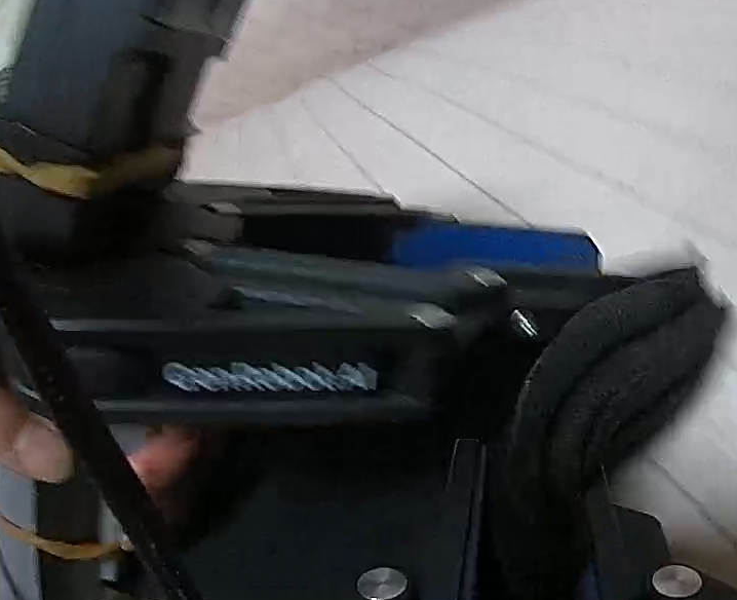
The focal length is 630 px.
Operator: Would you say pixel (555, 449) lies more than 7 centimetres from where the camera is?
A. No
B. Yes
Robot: B
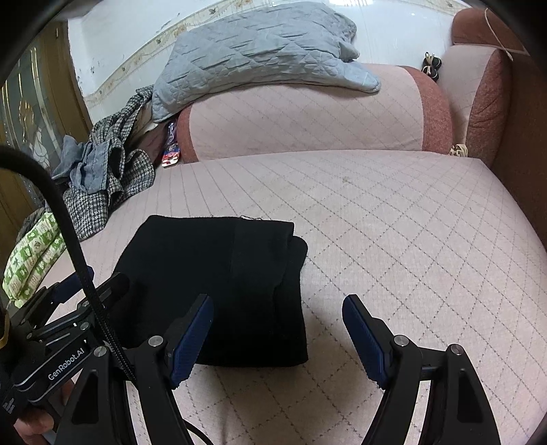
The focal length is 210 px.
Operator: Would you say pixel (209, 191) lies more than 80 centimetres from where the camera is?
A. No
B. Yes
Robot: A
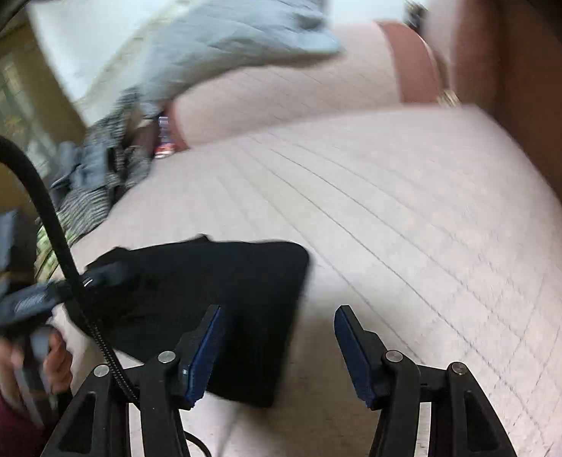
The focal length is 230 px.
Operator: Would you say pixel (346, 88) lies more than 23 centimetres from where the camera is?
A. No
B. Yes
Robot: B
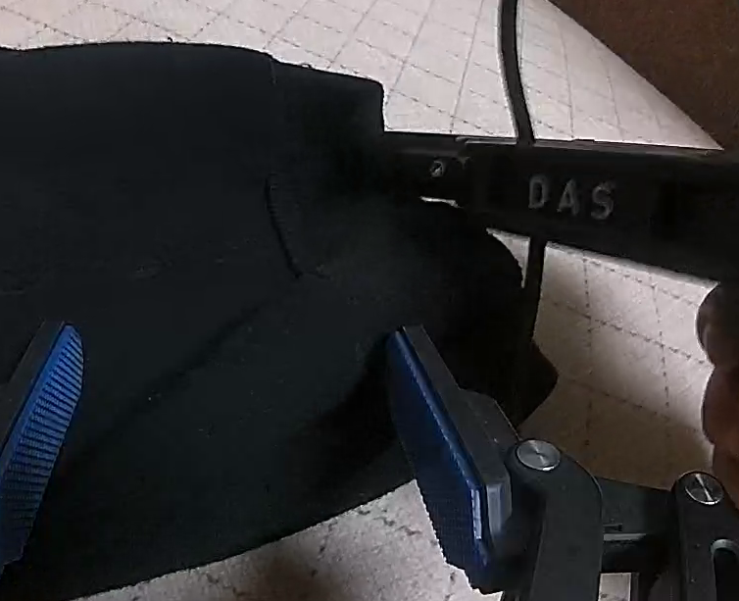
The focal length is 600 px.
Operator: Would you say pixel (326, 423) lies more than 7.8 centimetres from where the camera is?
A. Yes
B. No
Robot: A
